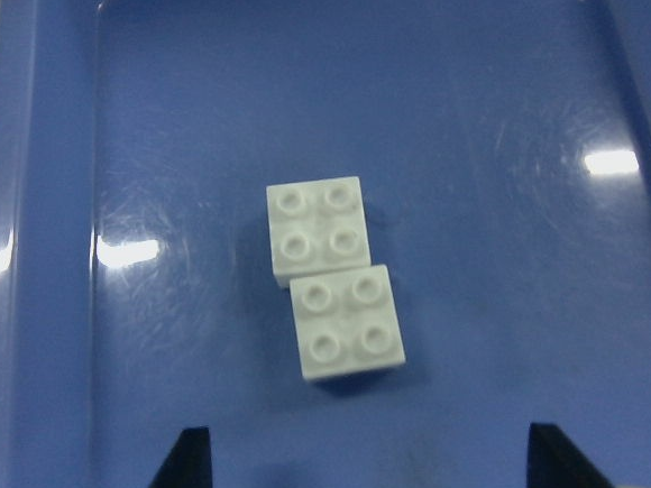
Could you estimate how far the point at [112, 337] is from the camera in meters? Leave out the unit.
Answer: 0.184
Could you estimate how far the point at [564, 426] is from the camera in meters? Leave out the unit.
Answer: 0.172
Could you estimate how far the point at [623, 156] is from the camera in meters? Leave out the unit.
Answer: 0.202
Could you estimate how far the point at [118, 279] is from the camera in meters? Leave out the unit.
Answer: 0.191
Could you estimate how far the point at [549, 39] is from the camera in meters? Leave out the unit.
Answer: 0.219
